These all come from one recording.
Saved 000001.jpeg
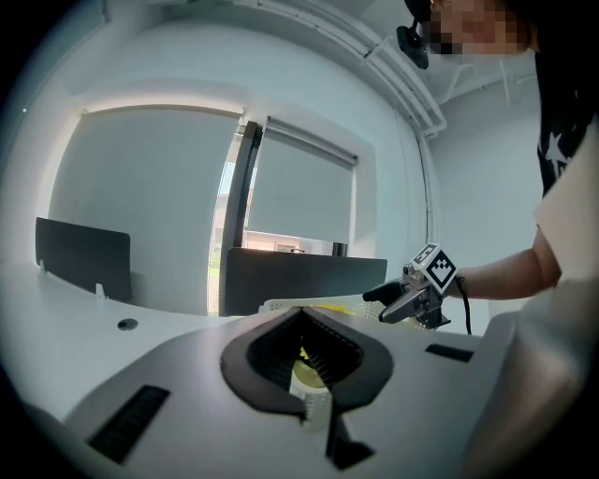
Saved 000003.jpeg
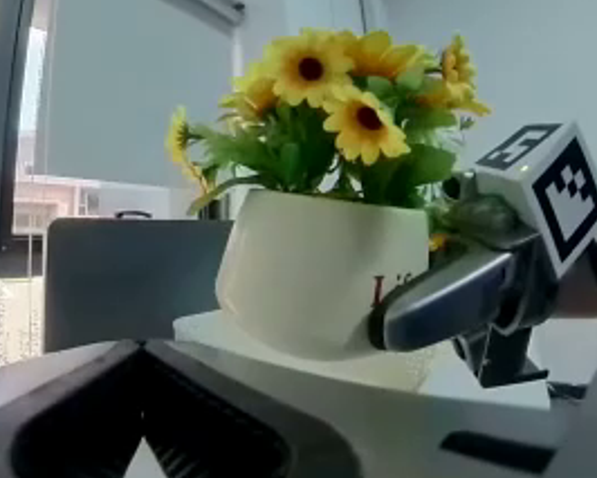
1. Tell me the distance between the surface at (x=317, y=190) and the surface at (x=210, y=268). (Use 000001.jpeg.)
71.4 centimeters
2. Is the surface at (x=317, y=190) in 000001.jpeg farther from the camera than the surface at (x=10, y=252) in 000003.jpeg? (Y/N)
Y
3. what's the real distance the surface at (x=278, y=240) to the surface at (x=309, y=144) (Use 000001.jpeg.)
64.8 centimeters
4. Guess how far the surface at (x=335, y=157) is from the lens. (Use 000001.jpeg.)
90.2 centimeters
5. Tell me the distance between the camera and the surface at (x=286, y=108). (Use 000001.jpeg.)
60.0 centimeters
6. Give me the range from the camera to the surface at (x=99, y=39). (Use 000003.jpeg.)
58.7 centimeters
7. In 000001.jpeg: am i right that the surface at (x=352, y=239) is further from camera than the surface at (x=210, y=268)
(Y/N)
Y
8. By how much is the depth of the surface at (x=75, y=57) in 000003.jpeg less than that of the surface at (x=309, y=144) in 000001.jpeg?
26.5 centimeters
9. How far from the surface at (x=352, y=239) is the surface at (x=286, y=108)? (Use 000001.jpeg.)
90.1 centimeters
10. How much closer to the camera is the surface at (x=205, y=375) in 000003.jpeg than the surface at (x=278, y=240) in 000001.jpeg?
78.2 centimeters
